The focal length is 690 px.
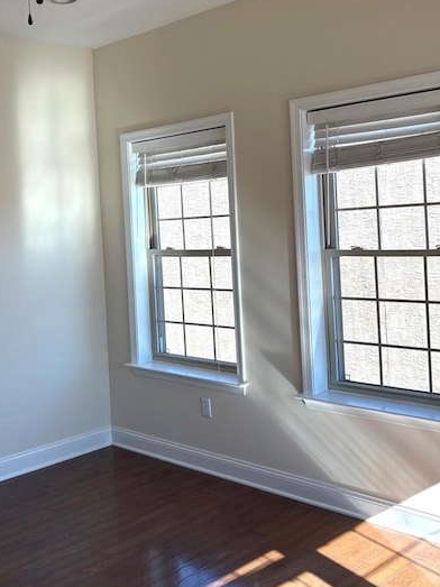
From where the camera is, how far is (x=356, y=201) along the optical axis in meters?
3.52

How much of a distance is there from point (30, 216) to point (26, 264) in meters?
0.31

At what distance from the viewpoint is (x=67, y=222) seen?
4553mm

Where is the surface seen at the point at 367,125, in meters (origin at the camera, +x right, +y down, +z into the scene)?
(0.72, -0.82, 3.31)

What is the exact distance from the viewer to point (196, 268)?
172 inches

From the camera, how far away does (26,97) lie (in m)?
4.25

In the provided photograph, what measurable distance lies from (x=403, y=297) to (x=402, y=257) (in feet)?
0.65

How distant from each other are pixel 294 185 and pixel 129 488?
77.8 inches

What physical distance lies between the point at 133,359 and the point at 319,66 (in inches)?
89.5

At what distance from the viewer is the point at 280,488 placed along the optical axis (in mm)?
3879

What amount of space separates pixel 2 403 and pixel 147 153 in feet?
5.99

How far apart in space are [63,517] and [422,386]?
1967 mm

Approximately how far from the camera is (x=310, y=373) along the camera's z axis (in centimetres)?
366

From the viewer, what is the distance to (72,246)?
458 cm

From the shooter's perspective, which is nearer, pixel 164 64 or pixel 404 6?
pixel 404 6

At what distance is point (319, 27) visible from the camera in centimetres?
341

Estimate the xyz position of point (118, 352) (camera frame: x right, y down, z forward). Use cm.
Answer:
(-70, 41, 475)

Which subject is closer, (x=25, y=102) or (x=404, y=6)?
(x=404, y=6)

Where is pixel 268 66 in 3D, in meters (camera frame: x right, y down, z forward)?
(0.27, -1.23, 3.64)

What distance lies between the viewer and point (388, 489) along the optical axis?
3431mm

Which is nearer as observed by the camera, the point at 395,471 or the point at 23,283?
the point at 395,471
